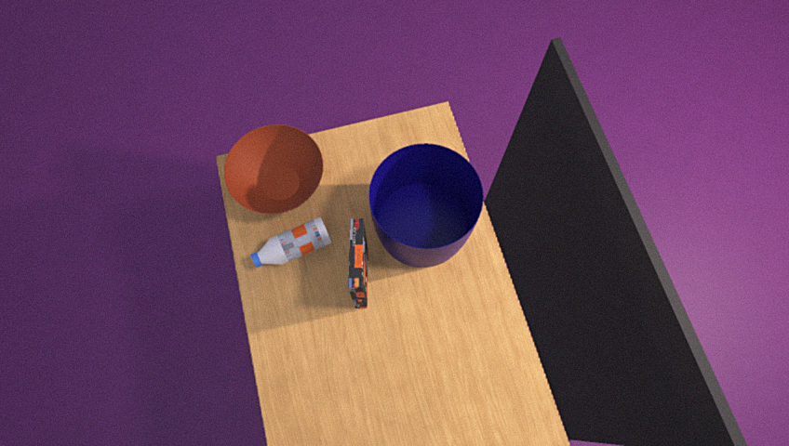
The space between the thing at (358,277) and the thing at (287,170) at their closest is 4.7 inches.
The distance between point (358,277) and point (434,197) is 12.4 inches.
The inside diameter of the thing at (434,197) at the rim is 8.1 inches.
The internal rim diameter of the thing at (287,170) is 7.8 inches.
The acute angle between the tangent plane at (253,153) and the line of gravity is 40 deg.
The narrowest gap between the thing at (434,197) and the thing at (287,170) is 4.5 inches.
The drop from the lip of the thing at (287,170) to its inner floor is 2.9 inches.
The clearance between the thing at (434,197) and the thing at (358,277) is 0.8 inches.
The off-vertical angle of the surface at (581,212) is 0 deg.
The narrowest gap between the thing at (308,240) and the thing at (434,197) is 3.6 inches.
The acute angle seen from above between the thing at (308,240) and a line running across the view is 25 deg.
